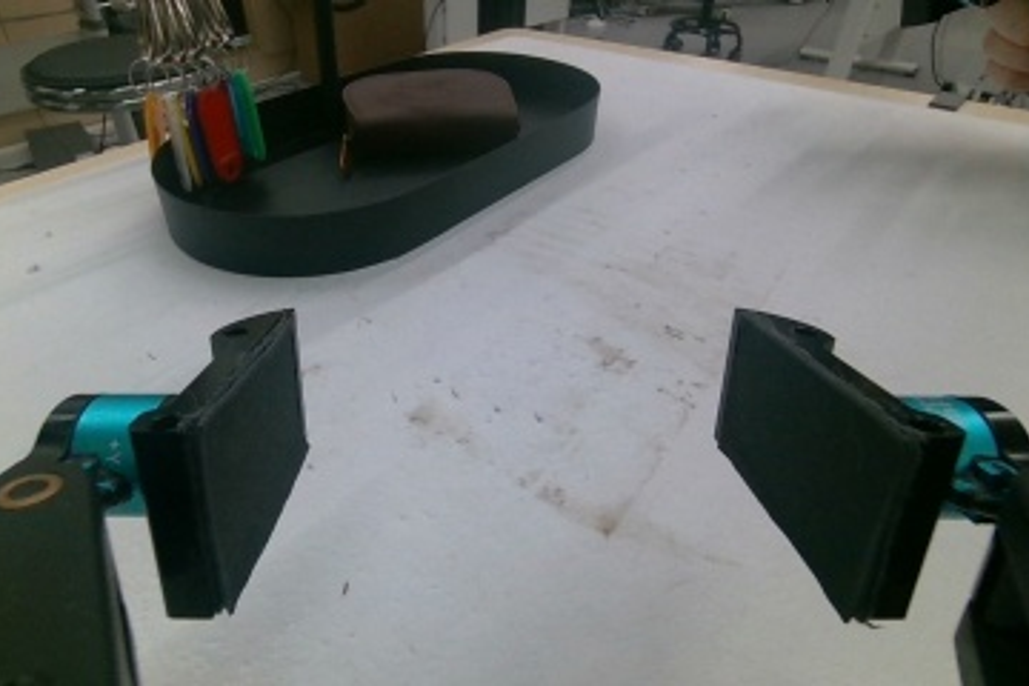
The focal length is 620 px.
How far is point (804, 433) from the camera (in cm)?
8.6
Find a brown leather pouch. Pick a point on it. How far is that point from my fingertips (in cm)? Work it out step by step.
Where the fingertips would meet: pixel (513, 377), depth ~ 11.2 cm
Brown leather pouch: pixel (433, 112), depth ~ 36.8 cm
Forward = object depth - fingertip depth = 36.8 - 11.2 = 25.6 cm
Right of the fingertips ~ -2.3 cm
Down from the fingertips ~ -14.2 cm
Distance = sqrt(forward**2 + right**2 + down**2) = sqrt(25.6**2 + (-2.3)**2 + (-14.2)**2) = 29.4 cm
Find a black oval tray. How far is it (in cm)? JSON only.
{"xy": [304, 221], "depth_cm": 25.7}
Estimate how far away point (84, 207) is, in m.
0.331
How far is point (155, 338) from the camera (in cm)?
23.8
